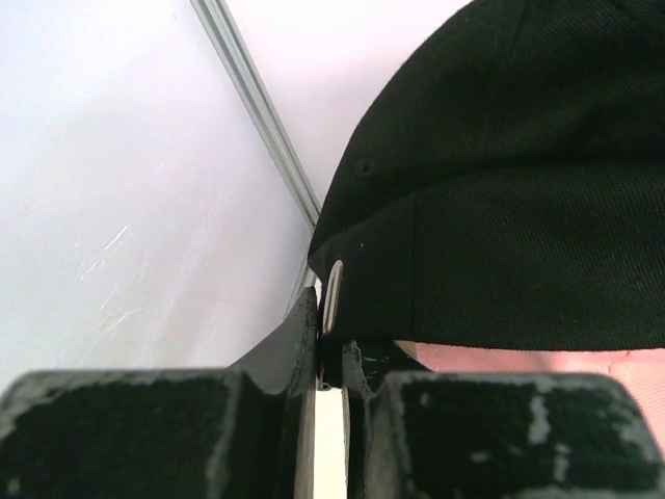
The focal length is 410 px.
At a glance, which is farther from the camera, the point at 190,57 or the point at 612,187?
the point at 190,57

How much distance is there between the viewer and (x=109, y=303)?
1.401 ft

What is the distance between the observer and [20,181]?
34.6 cm

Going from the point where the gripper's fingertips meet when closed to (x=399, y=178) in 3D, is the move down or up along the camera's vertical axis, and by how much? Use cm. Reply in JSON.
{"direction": "up", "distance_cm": 4.2}

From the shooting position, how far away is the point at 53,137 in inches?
14.64

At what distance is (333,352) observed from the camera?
0.370ft

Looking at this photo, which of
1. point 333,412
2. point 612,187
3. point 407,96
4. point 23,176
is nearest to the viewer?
point 612,187

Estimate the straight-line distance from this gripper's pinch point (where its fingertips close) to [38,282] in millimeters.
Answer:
340

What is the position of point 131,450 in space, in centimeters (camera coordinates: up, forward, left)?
(-1.5, 3.0, 1.5)

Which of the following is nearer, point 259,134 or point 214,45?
point 214,45

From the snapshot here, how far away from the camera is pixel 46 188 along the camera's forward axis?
1.202ft

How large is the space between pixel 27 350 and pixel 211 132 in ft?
1.165

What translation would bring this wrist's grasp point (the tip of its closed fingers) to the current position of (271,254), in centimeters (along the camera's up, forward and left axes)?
(1.2, 58.2, 11.3)

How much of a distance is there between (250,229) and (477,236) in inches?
23.14

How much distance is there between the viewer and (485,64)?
0.393 ft

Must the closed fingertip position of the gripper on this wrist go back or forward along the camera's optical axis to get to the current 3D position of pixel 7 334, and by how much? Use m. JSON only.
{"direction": "forward", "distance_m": 0.190}

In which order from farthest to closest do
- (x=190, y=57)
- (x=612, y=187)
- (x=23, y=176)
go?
(x=190, y=57) → (x=23, y=176) → (x=612, y=187)

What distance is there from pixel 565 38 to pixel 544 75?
10mm

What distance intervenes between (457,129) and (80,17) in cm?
43.8

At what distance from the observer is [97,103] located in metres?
0.412

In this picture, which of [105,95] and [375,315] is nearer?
[375,315]

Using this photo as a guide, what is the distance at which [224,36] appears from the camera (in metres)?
0.571

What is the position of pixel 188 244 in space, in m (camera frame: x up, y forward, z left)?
(0.007, 0.537, 0.195)

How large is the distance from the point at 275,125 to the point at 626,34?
0.631 meters

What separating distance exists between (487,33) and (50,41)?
416 millimetres

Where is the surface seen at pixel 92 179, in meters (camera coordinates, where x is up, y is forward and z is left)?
(0.072, 0.408, 0.247)

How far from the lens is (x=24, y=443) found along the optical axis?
0.031m
